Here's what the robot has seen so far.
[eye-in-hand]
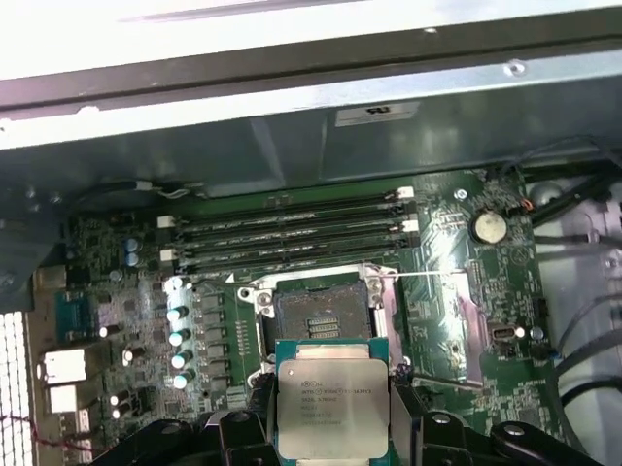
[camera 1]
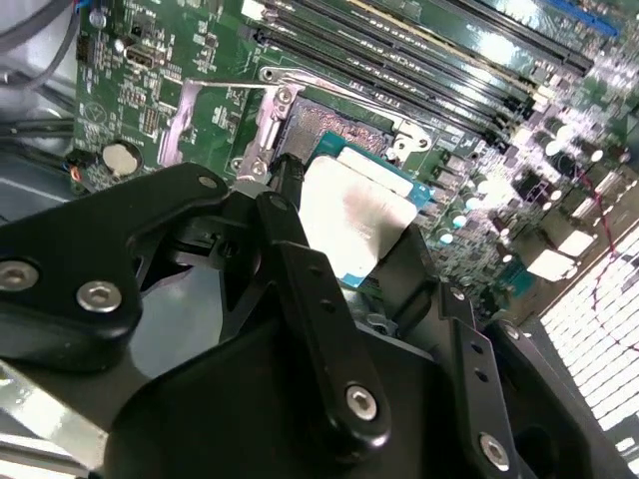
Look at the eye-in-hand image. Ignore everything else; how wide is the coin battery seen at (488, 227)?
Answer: The coin battery seen at (488, 227) is roughly 0.9 inches across.
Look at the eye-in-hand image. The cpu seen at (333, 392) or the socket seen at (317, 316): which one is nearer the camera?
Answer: Measured from the camera, the closer of the cpu seen at (333, 392) and the socket seen at (317, 316) is the cpu.
